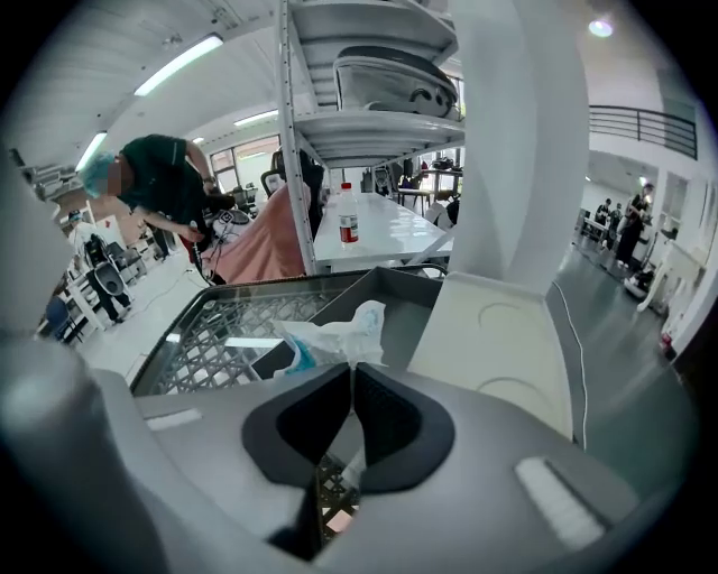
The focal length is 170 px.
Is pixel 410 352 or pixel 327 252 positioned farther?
pixel 327 252

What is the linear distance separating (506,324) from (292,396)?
0.203m

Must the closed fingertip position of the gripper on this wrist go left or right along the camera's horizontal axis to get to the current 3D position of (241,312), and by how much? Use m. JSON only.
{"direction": "left", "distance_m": 0.224}

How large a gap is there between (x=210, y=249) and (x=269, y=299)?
875 mm

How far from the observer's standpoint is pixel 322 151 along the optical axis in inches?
30.88

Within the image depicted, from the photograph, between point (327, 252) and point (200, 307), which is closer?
point (200, 307)

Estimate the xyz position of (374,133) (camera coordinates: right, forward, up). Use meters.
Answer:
(0.068, 0.519, 0.562)

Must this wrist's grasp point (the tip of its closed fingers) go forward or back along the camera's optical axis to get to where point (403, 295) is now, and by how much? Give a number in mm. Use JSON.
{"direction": "forward", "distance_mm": 176}

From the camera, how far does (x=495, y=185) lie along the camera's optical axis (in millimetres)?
251

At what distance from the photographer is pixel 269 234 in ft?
2.903

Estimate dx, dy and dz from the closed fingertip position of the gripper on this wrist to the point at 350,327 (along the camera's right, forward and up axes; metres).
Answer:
(0.003, 0.009, 0.022)

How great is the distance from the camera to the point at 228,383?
0.603 ft

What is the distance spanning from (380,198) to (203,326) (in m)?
1.649

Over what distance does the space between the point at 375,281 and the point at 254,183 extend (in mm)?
6057

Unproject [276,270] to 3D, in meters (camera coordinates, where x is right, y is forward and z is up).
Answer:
(-0.513, 1.036, 0.078)

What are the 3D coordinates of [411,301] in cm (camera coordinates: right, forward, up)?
(9.3, 27.9, -3.1)

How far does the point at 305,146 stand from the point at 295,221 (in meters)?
0.376

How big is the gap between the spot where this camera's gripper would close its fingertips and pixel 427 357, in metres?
0.071

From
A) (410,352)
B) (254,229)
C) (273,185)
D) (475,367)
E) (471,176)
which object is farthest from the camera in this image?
(273,185)

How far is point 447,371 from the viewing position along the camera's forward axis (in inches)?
4.58

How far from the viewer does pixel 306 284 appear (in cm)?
35.9

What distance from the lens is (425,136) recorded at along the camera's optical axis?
0.511 meters

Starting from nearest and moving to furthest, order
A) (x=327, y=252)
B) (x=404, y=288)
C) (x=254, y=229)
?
(x=404, y=288)
(x=327, y=252)
(x=254, y=229)

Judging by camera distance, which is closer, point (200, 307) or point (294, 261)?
point (200, 307)

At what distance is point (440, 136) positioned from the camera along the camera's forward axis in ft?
1.599

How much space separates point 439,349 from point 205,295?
1.629ft

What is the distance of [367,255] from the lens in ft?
1.814
